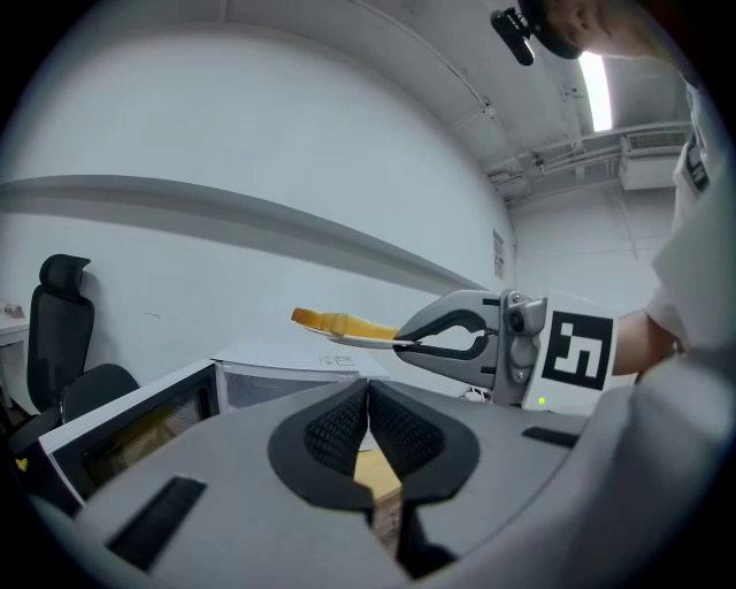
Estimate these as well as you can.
### Estimate the distance that separates the surface at x=291, y=199 and the surface at x=501, y=190. Give it in inches. Number only.
120.6

### The surface at x=370, y=298 is how far from the camera in inches? Number only.
39.4

### Tell me which of the surface at x=321, y=255 and the surface at x=501, y=182 sits nearer to the lens.
surface at x=321, y=255

### What's the depth of the surface at x=436, y=222 in this frame in inches? Number only.
43.7

### Tell me the distance from the viewpoint to the surface at x=368, y=300. Give it in inches. Number only.
39.1

